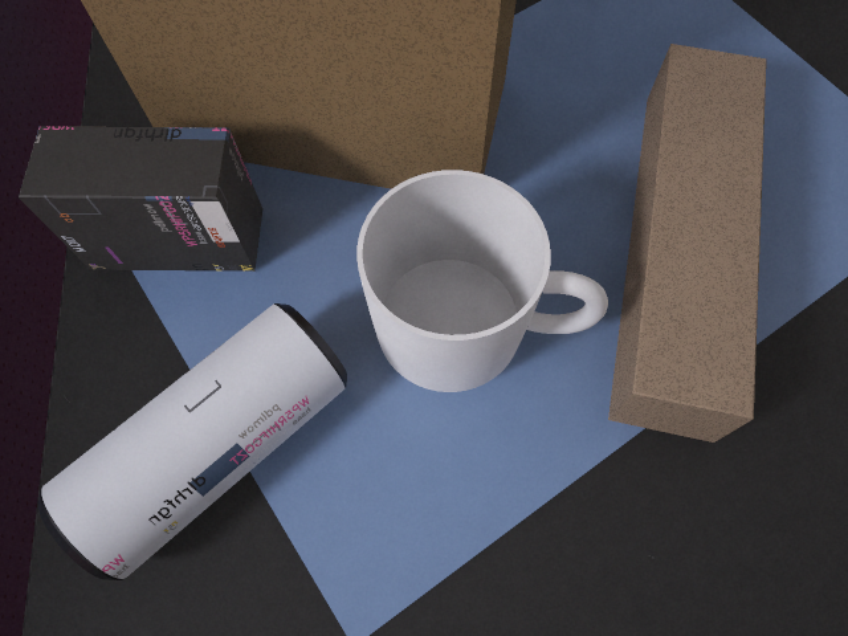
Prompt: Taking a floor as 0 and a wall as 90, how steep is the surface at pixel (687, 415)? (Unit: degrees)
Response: Around 90 degrees

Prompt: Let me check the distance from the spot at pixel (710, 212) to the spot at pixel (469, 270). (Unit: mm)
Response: Around 124 millimeters

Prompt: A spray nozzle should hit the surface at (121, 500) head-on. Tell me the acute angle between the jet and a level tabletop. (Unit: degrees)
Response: Around 69 degrees

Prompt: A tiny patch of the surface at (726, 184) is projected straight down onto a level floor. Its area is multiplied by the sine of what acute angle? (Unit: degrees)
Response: Around 90 degrees

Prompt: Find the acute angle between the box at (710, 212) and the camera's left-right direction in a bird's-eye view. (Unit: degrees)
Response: Around 77 degrees

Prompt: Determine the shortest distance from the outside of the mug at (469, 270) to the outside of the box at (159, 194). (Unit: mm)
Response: Around 69 millimeters

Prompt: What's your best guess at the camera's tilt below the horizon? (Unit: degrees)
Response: Around 67 degrees

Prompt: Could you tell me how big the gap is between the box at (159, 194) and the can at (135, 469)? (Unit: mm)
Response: Around 40 millimeters

